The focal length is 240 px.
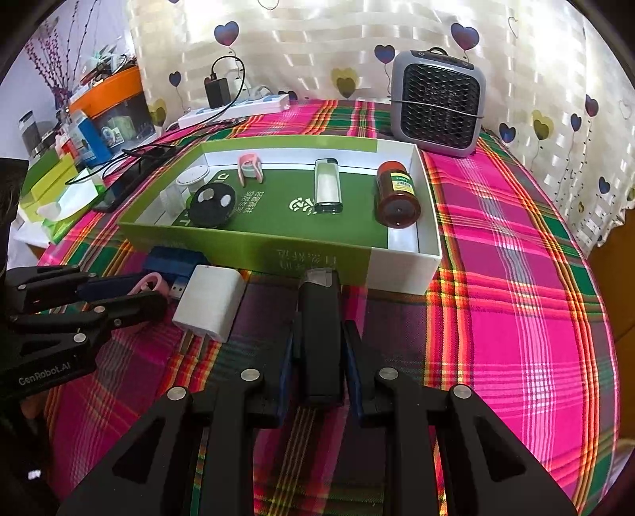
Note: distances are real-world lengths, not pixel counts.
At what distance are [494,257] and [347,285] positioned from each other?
12.0cm

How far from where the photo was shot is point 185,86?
1.458 ft

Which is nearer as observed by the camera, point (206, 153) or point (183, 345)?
point (183, 345)

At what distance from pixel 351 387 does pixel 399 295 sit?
0.239 ft

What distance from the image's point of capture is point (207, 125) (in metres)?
0.409

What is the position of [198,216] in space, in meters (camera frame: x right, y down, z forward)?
(-0.095, -0.041, 0.180)

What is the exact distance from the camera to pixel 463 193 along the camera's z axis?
0.202m

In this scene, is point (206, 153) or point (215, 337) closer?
point (215, 337)

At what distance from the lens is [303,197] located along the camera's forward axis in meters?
0.203

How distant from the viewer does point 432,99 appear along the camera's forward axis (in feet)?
0.681

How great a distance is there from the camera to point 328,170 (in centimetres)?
21.1

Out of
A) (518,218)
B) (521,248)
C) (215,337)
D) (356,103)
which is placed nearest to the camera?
(215,337)

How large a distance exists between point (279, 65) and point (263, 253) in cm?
50.6

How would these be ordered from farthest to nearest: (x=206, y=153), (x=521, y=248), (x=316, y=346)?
(x=206, y=153), (x=521, y=248), (x=316, y=346)

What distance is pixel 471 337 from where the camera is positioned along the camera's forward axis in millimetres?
117

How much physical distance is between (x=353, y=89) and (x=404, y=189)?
1.395ft

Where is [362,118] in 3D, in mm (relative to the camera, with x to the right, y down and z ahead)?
(79, -252, 355)

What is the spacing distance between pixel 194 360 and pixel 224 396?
0.069 m

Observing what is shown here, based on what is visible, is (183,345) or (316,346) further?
(183,345)

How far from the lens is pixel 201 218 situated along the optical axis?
0.587 ft

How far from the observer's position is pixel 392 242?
0.538 ft

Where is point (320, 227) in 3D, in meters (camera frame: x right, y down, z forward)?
(0.003, -0.028, 0.178)

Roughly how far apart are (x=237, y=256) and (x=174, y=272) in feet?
0.153
